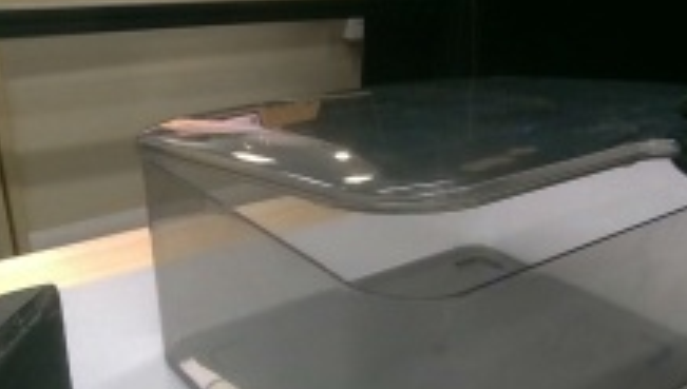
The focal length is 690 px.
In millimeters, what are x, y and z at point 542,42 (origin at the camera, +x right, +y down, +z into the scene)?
(438, -331, 1565)

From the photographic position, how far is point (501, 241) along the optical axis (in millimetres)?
429

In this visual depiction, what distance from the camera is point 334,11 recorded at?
1.35 metres

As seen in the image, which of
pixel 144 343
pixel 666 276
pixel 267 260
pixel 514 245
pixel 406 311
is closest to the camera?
pixel 406 311

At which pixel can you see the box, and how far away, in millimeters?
(447, 362), 183 millimeters

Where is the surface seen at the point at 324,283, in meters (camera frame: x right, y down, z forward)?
(-0.005, 0.024, 0.185)

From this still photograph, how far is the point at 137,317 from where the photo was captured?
1.111 ft

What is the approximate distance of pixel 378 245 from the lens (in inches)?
15.69

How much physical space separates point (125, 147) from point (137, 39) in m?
0.24

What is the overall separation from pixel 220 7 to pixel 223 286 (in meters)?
1.03

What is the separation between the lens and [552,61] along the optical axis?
1.56m

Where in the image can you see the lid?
(416,147)

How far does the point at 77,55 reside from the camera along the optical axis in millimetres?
1427

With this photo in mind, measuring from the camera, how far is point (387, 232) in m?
0.40

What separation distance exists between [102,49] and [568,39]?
98.5cm

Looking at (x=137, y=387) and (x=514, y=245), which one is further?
(x=514, y=245)

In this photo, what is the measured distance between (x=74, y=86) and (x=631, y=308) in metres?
1.40

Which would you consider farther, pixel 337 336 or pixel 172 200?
pixel 172 200

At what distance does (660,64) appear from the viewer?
1.40 metres
